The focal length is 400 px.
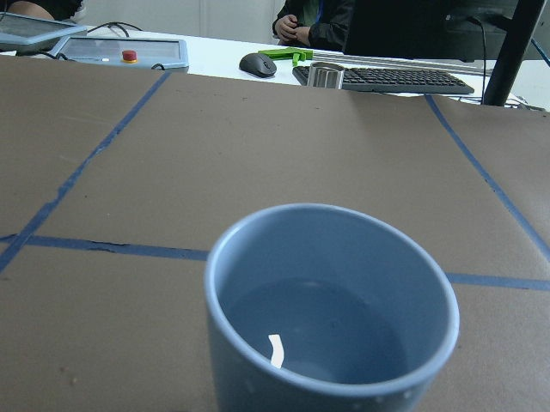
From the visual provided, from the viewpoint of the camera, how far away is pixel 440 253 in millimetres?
309

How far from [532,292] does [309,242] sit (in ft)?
0.70

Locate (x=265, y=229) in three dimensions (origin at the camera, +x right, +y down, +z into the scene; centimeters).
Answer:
(-0.4, 1.0, 15.2)

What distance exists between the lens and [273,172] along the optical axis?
1.274 feet

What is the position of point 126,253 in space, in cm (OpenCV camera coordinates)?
(-10.3, 3.4, 27.5)

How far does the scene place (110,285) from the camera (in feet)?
0.82

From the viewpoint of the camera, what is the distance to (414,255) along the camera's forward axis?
14.0 cm

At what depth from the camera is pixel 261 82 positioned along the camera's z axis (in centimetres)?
60.9

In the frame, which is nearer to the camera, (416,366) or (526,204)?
(416,366)

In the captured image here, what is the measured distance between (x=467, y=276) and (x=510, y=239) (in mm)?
78

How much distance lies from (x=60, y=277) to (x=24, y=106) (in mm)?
306

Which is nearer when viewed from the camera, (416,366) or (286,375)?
(286,375)

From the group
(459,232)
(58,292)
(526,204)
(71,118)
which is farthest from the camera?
(71,118)

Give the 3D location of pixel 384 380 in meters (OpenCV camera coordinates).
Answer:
(0.042, 0.068, 0.154)

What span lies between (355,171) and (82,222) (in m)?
0.26

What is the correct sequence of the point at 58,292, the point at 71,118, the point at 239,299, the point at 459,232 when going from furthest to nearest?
the point at 71,118 → the point at 459,232 → the point at 58,292 → the point at 239,299

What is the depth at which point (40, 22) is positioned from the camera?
1048mm

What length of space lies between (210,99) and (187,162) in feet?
0.57

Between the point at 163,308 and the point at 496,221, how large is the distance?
292mm

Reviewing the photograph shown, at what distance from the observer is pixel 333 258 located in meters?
0.17

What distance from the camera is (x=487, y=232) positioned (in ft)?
1.12

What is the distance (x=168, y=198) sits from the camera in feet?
1.10

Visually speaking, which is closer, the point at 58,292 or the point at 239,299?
the point at 239,299
